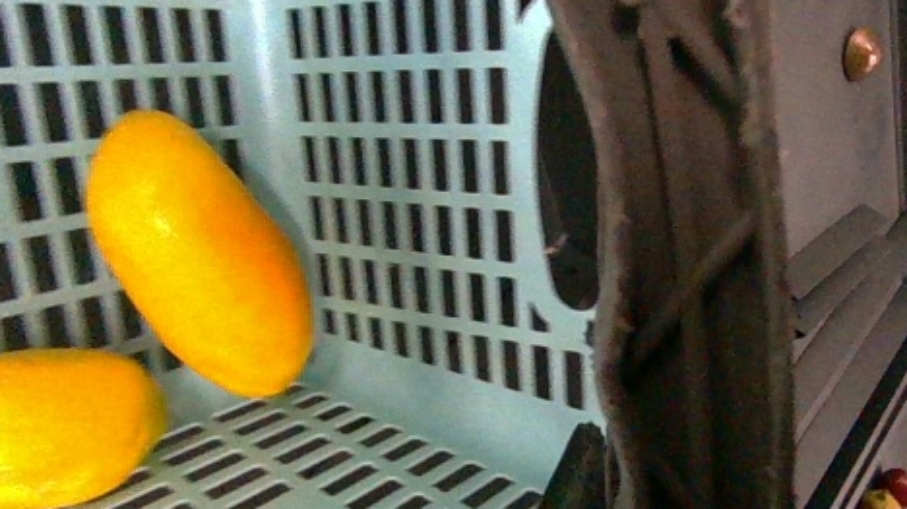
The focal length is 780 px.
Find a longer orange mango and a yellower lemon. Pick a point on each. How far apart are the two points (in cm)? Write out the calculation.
Longer orange mango: pixel (200, 277), depth ≈ 27.9 cm
Yellower lemon: pixel (35, 428), depth ≈ 25.3 cm
Gap in the image plane ≈ 6.6 cm
Depth gap = 27.9 - 25.3 = 2.6 cm
Total distance = √(gap in the image plane² + depth gap²) = √(6.6² + 2.6²) = 7.1 cm
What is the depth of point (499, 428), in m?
0.302
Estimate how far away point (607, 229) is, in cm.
6.7
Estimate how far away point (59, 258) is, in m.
0.276
